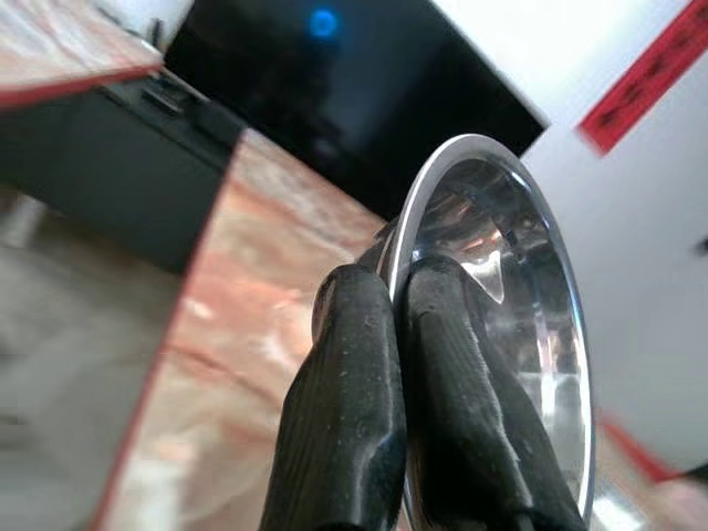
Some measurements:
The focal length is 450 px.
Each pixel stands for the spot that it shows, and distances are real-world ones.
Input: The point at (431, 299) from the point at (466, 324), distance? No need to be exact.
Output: Just about 1 centimeter.
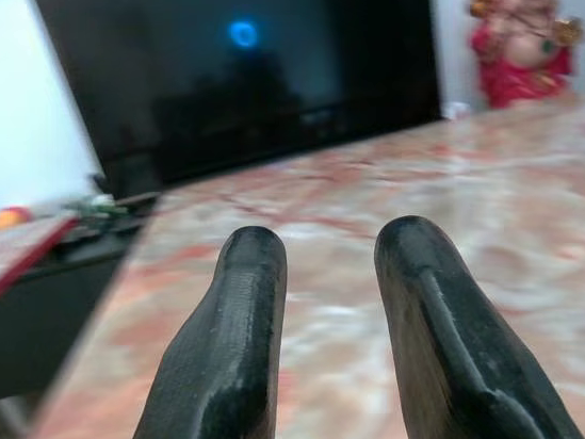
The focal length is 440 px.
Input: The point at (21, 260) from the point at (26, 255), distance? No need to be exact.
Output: Just about 2 centimeters.
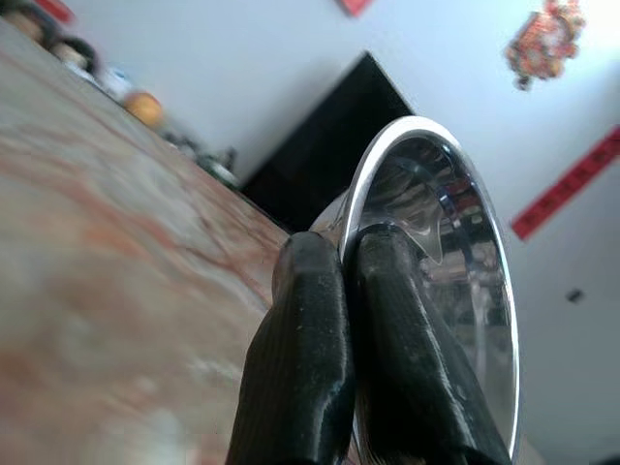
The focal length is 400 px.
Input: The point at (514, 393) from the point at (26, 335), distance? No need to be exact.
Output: Just about 26 centimeters.
